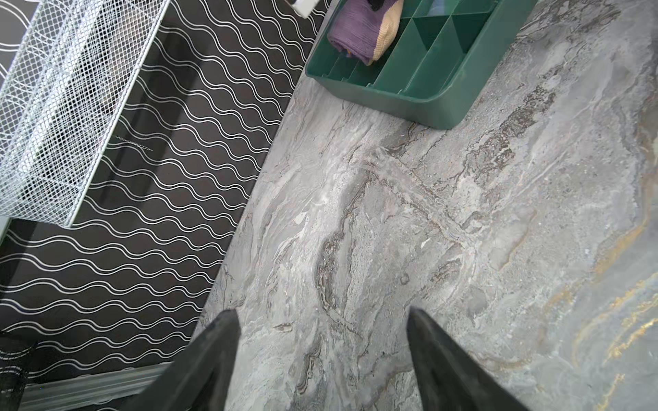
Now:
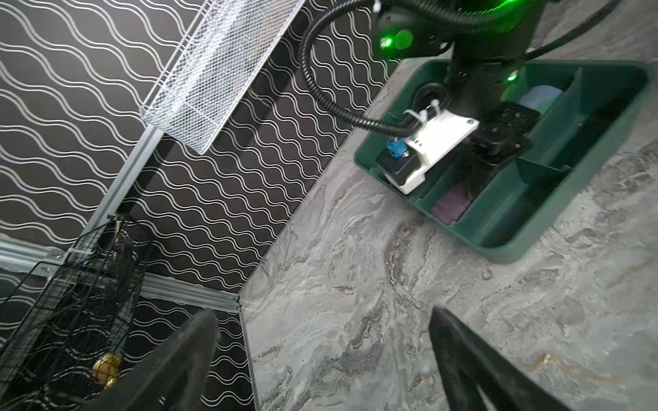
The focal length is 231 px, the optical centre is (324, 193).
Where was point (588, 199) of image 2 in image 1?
[471, 181]
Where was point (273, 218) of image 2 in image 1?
[204, 262]
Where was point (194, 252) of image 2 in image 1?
[109, 334]
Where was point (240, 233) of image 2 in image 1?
[166, 292]
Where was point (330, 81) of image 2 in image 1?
[231, 101]
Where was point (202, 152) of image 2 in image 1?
[68, 225]
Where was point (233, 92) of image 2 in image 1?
[92, 144]
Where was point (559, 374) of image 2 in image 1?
hidden
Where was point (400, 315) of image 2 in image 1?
[338, 343]
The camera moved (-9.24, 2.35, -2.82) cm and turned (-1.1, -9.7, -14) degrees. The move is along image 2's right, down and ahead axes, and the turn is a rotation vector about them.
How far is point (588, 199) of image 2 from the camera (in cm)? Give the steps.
Match in image 1: (471, 181)
Lens distortion: small
Without the rotation = (471, 181) rotated by (1.1, 9.7, 14) degrees = (532, 221)
Disparity in x = 532 - 588 = -56 px
Pixels from centre = 532 - 324 = 208 px
Depth = (focal length × move right - pixels from centre × move ahead) / disparity = (231 × (-9.24) - 208 × (-2.82)) / (-56) = (-2134.44 - (-586.56)) / (-56) = -1547.88 / (-56) = 27.6 cm
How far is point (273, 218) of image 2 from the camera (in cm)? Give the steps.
Match in image 1: (204, 262)
Lens distortion: small
Without the rotation = (204, 262) rotated by (1.1, 9.7, 14) degrees = (239, 228)
Disparity in x = 239 - 273 = -34 px
Pixels from centre = 239 - 324 = -85 px
Depth = (focal length × move right - pixels from centre × move ahead) / disparity = (231 × (-9.24) - (-85) × (-2.82)) / (-34) = (-2134.44 - 239.7) / (-34) = -2374.14 / (-34) = 69.8 cm
